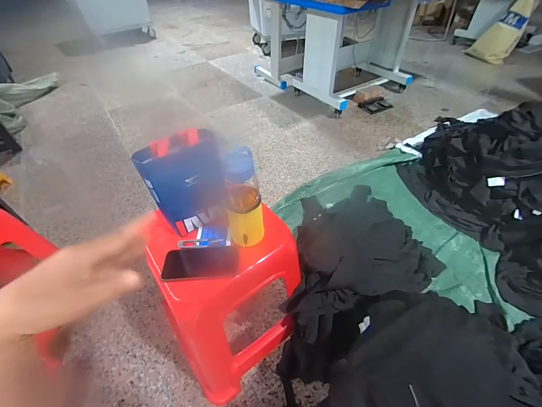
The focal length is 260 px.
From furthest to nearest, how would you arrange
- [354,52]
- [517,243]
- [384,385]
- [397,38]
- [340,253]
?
1. [354,52]
2. [397,38]
3. [517,243]
4. [340,253]
5. [384,385]

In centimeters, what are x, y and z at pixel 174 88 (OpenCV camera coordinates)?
(-82.4, -97.9, 222.4)

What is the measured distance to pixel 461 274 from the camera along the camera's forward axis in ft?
3.22

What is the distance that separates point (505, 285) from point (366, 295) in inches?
22.21

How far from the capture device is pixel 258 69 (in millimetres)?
2325

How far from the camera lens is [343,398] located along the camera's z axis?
0.47 meters

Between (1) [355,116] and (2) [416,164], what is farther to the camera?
(1) [355,116]

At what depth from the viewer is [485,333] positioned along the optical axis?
45.5cm

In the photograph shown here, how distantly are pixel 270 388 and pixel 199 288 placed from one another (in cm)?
48.5

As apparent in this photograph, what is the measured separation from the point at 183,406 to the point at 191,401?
2.5 cm

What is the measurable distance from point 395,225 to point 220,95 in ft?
5.72

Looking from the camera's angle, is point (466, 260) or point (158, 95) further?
point (158, 95)

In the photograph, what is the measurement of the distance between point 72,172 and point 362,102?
194.1cm

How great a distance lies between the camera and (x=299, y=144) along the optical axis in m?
1.69

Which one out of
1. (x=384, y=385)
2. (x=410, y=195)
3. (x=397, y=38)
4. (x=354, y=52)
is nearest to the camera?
(x=384, y=385)

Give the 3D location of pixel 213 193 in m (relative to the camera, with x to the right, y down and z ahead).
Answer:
(-0.128, -0.023, 0.577)

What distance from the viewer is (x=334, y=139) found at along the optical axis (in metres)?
1.70

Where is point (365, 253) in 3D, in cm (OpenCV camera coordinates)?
(29.9, 15.7, 82.3)

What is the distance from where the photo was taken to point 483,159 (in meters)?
1.09

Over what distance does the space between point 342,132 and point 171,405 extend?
1.62 metres

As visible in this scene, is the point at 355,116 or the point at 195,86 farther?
the point at 195,86

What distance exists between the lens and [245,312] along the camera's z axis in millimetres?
951

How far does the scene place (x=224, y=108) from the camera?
2018mm
